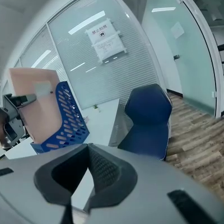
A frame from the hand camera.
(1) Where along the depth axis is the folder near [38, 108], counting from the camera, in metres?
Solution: ~0.21 metres
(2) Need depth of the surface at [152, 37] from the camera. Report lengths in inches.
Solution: ~30 inches
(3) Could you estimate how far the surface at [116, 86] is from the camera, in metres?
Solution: ~1.00 metres
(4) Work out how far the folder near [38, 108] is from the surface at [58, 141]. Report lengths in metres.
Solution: ~0.13 metres
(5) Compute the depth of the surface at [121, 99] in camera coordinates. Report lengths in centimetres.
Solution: ~105 centimetres
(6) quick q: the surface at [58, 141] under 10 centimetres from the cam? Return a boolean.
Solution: False
